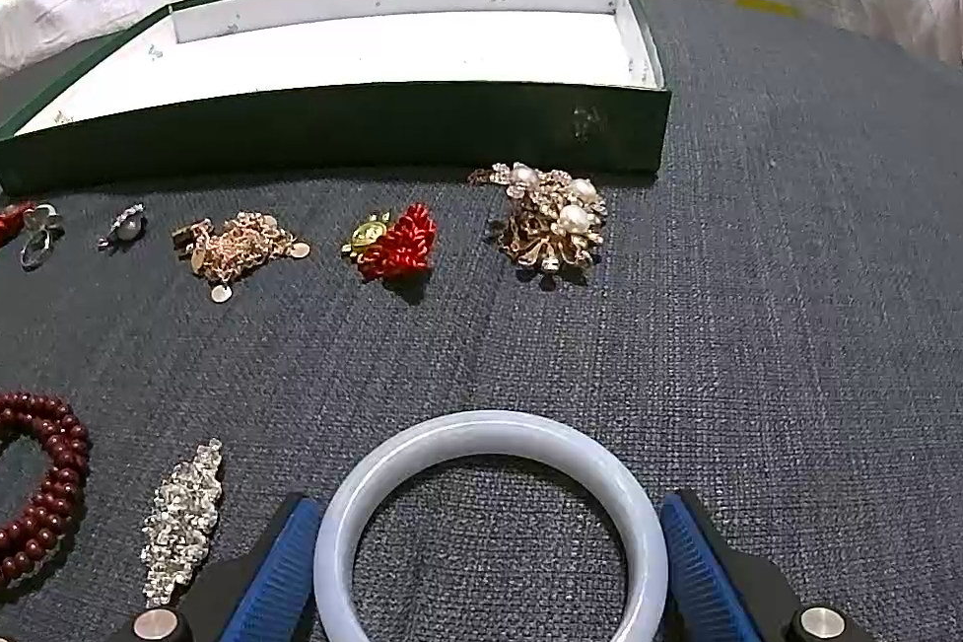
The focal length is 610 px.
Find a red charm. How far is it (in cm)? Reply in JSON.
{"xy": [401, 253], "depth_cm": 17.1}
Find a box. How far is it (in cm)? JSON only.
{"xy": [434, 62], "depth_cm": 29.2}
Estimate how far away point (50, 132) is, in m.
0.210
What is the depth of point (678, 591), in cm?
10.3
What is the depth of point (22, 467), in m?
0.134
